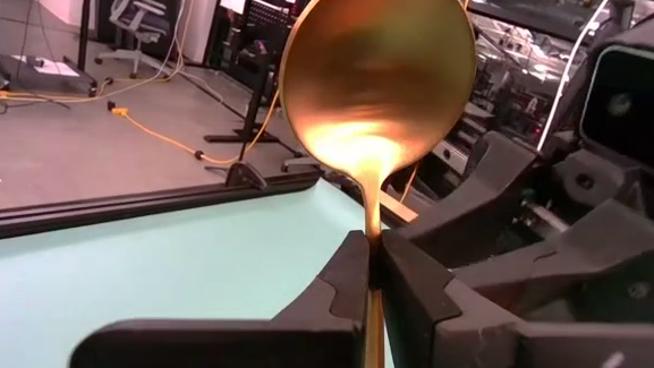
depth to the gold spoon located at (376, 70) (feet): 0.4
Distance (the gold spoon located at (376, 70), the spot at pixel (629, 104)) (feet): 0.4
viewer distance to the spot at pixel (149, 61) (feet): 12.7
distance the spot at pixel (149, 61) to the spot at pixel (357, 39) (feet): 14.4
